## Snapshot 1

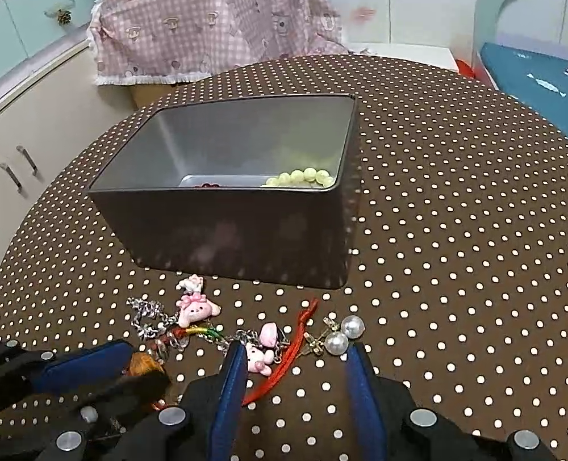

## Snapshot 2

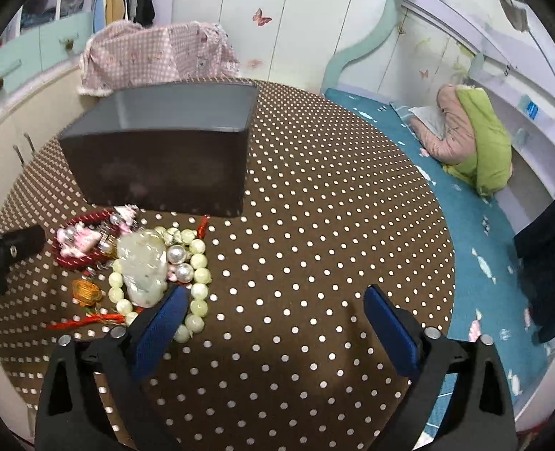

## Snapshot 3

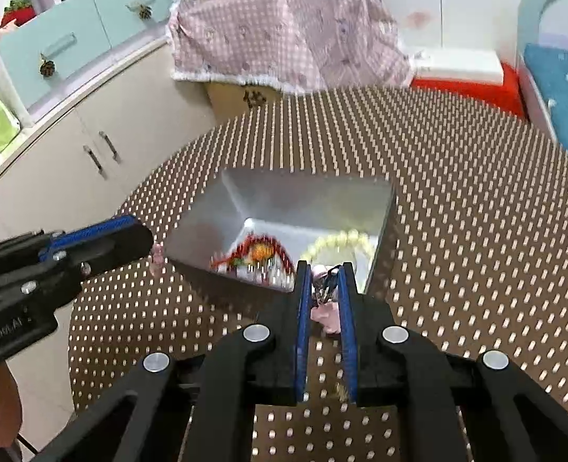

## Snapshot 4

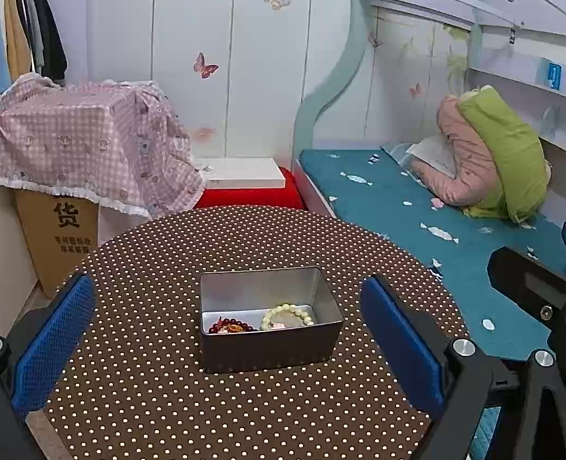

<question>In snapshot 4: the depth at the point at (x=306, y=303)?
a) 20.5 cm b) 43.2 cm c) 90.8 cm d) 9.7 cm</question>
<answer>b</answer>
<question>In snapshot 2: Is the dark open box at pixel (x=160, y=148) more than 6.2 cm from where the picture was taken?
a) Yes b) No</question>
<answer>a</answer>
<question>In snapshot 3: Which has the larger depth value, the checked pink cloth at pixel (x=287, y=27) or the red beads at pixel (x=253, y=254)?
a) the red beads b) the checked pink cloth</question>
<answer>b</answer>
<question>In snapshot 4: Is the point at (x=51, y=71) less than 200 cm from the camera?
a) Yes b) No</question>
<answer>a</answer>
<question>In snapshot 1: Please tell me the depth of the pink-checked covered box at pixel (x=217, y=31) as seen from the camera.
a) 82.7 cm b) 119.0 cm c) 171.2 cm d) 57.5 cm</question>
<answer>a</answer>
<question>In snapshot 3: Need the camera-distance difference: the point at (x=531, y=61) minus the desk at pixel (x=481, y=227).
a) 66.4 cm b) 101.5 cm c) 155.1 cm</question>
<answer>a</answer>
